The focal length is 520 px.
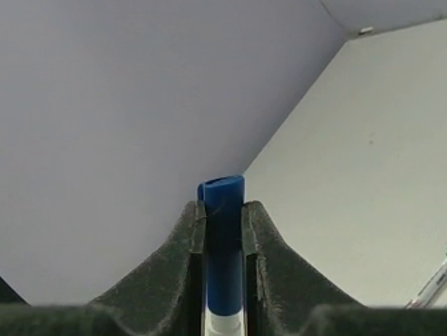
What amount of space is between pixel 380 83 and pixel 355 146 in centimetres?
11.7

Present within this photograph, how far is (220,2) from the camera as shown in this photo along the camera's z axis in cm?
79.4

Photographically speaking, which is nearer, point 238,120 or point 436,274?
point 436,274

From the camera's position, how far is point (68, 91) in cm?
71.3

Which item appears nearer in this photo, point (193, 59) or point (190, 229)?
point (190, 229)

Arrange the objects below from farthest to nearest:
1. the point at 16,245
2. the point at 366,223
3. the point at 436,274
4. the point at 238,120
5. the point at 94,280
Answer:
the point at 238,120
the point at 94,280
the point at 16,245
the point at 366,223
the point at 436,274

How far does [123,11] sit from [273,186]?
0.324 metres

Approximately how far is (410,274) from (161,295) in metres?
0.386

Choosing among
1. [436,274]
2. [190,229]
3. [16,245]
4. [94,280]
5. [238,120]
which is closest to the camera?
[190,229]

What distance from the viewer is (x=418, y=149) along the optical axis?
1.741 feet

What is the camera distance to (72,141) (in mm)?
720

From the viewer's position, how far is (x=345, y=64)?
80.6 cm

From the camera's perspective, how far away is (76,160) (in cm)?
72.5

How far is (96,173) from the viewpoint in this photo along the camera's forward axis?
0.738 meters

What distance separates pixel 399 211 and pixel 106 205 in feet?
1.382

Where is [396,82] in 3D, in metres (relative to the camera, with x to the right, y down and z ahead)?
(0.221, -0.109, 0.658)

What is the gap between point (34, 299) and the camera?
2.344 feet

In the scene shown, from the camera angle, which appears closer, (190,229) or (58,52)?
(190,229)

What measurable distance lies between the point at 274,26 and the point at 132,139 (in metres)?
0.295

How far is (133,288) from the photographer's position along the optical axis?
0.086 m

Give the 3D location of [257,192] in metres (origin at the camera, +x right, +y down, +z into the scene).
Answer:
(0.047, 0.033, 0.717)

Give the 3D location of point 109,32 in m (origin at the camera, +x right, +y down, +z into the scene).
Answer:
(-0.159, -0.189, 0.729)

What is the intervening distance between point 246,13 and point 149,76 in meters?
0.188
